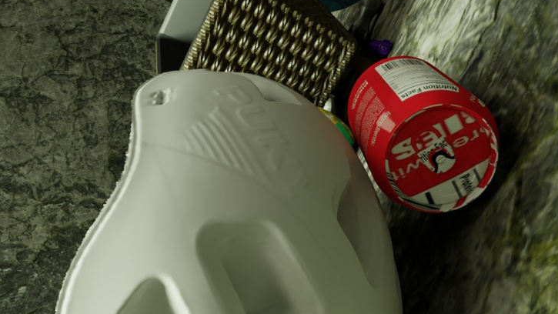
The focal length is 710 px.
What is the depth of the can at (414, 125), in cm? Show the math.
Edge pixels: (422, 59), (422, 211)
True span ~ 9.7 cm
Span in the image = 211 - 59 = 152 px
Distance from the camera = focal length * true span / span in the image = 710 * 9.7 / 152 = 45.3 cm
